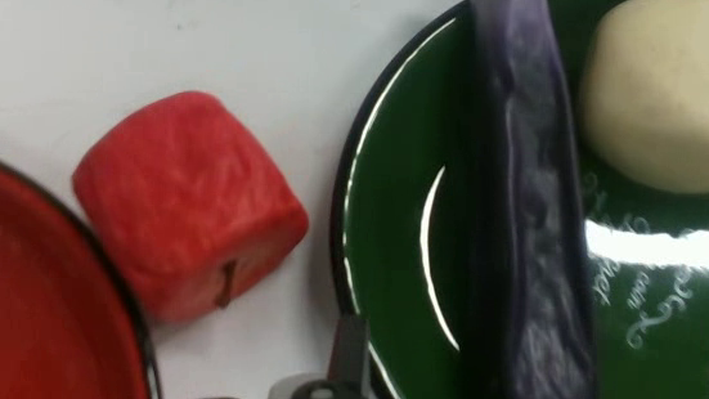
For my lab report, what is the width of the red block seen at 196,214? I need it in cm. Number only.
6
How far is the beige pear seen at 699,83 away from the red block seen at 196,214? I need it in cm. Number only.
17
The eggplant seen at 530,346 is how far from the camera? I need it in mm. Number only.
251
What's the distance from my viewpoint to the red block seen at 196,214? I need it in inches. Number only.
10
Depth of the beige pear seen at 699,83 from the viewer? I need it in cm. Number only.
27
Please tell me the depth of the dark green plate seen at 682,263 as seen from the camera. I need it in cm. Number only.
30
